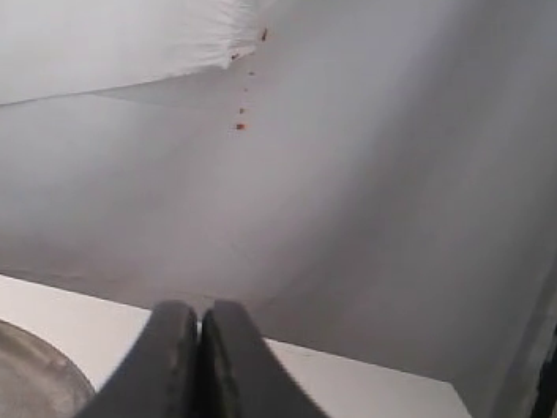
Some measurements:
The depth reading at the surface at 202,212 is 99cm.
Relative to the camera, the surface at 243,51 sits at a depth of 92cm.
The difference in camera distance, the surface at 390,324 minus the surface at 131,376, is 97cm.
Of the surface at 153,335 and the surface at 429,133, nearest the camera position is the surface at 153,335.
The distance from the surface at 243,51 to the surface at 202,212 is 21cm.
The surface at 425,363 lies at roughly 109cm from the camera.
